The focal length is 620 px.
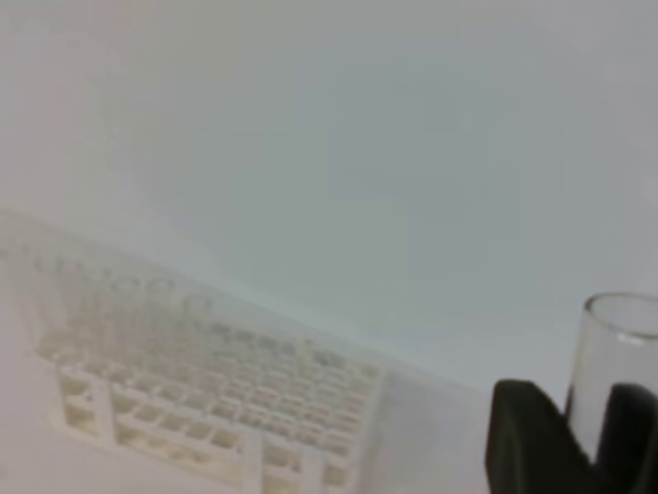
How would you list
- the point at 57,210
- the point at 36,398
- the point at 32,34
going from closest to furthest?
1. the point at 36,398
2. the point at 32,34
3. the point at 57,210

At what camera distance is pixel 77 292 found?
42.5cm

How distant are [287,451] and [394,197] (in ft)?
0.763

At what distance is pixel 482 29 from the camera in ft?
1.482

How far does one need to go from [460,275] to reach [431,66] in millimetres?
176

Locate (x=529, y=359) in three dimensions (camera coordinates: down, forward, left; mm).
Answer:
(82, 546, -184)

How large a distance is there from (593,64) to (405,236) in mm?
197

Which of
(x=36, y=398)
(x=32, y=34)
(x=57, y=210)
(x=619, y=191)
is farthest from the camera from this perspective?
(x=57, y=210)

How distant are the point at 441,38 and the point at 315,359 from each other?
262mm

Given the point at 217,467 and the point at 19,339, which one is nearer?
the point at 217,467

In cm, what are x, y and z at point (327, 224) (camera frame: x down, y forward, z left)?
(-3.7, 58.2, -0.9)

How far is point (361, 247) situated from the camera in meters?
0.575

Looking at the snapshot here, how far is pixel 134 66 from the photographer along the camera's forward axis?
0.601 m

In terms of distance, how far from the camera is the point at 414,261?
1.822 ft

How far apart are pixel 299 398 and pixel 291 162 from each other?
0.728 feet

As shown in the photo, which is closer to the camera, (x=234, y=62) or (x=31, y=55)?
(x=234, y=62)

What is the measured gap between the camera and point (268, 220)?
24.04 inches

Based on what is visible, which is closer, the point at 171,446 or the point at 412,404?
the point at 171,446

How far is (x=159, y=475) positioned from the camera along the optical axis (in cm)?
46.5

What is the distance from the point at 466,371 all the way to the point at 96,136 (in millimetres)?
446

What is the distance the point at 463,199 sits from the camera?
51.1cm

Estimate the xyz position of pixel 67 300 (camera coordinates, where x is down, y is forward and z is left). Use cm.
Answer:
(2.4, 43.2, 17.2)

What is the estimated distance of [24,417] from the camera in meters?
0.503
